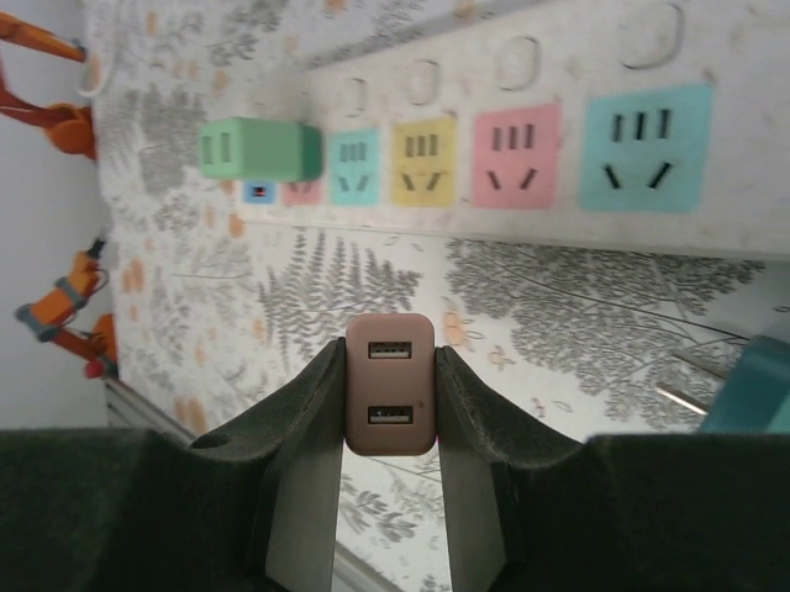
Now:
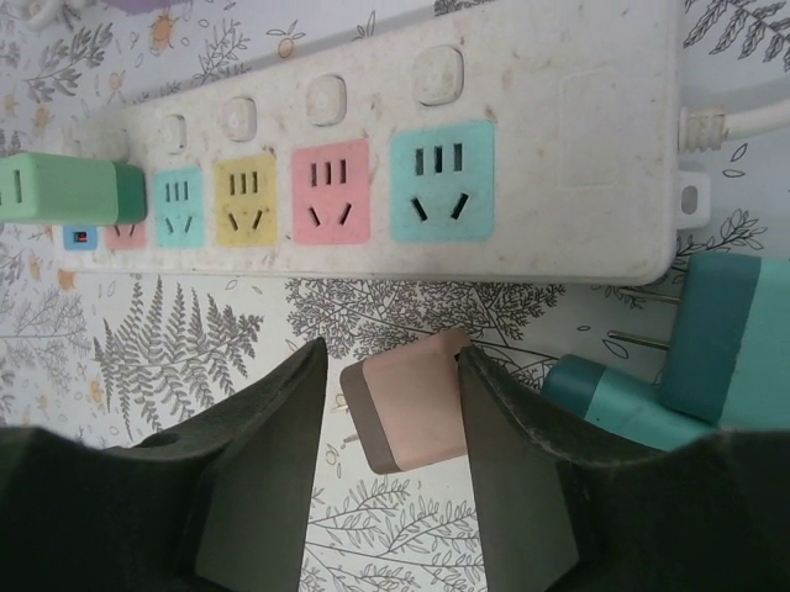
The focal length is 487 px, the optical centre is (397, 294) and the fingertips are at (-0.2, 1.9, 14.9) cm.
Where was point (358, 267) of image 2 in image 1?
[538, 232]
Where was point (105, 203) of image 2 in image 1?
[291, 162]
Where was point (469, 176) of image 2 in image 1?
[675, 144]
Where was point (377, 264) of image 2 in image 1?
[558, 230]
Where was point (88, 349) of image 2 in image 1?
[253, 292]
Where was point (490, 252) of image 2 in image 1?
[692, 224]
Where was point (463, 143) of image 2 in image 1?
[672, 109]
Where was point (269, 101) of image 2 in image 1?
[455, 65]
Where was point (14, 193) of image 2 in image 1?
[220, 153]
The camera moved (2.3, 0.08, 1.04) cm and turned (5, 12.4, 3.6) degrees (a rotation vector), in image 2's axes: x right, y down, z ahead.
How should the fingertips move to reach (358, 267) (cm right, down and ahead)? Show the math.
In image 1: (538, 232)
Lens distortion: small
Corrected for the turn = (538, 232) rotated by (-5, -12.4, -3.6) degrees = (426, 271)
Shift in x = 426 - 358 = 68 px
Pixels from centre = 426 - 397 = 29 px
Depth = (focal length * move right - pixels from centre * move ahead) / shift = (487 * 2.3 - 29 * 1.04) / 68 = (1120.1 - 30.16) / 68 = 1089.94 / 68 = 16.0 cm
Right of the camera = (x - centre x) * depth / focal length = (358 - 397) * 16.0 / 487 = -1.3 cm
Down from the camera = (y - centre y) * depth / focal length = (267 - 294) * 16.0 / 487 = -0.9 cm
From the fingertips = (right, down, depth) - fingertips = (-1.3, -0.9, 16.0) - (-0.2, 1.9, 14.9) = (-1.1, -2.8, 1.1) cm
Would closing now pinch that exact spot? no
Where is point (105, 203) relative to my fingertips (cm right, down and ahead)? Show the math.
In image 1: (291, 162)
Lens distortion: small
Corrected for the turn = (291, 162) rotated by (-5, -12.4, -3.6) degrees = (169, 209)
Shift in x = 169 - 105 = 64 px
Pixels from centre = 169 - 397 = -228 px
Depth = (focal length * move right - pixels from centre * move ahead) / shift = (487 * 2.3 - (-228) * 1.04) / 64 = (1120.1 - (-237.12)) / 64 = 1357.22 / 64 = 21.2 cm
Right of the camera: about -12.9 cm
Down from the camera: about -4.0 cm
From the fingertips = (right, down, depth) - fingertips = (-12.9, -4.0, 21.2) - (-0.2, 1.9, 14.9) = (-12.7, -5.9, 6.3) cm
Would closing now pinch that exact spot? no
